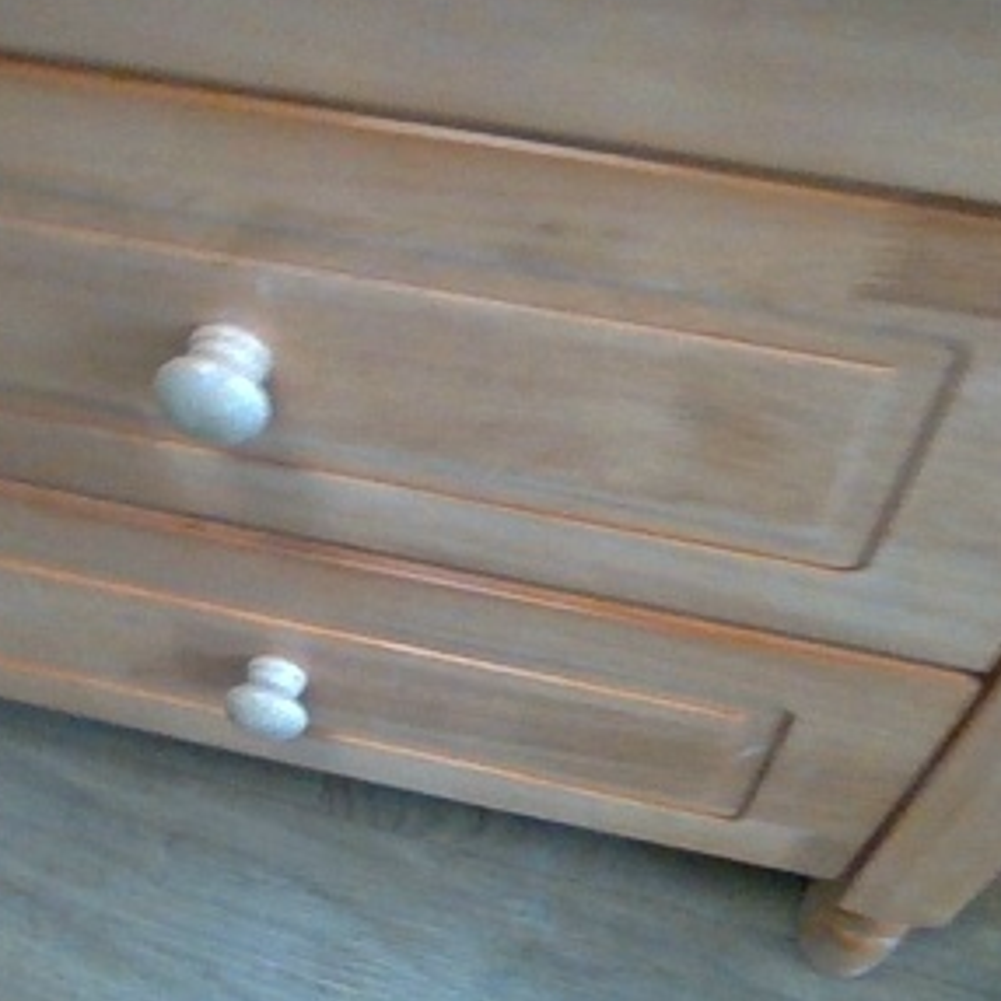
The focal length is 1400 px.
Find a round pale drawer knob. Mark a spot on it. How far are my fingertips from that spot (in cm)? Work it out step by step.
Where the fingertips would meet: at (507, 721), depth ~ 10.0 cm
Round pale drawer knob: at (211, 393), depth ~ 28.9 cm
Forward = object depth - fingertip depth = 28.9 - 10.0 = 18.9 cm
Right of the fingertips ~ -4.6 cm
Down from the fingertips ~ -2.6 cm
Distance = sqrt(forward**2 + right**2 + down**2) = sqrt(18.9**2 + (-4.6)**2 + (-2.6)**2) = 19.6 cm
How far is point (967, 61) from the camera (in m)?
0.203
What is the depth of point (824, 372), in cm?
26.6
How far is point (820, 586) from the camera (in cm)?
32.2
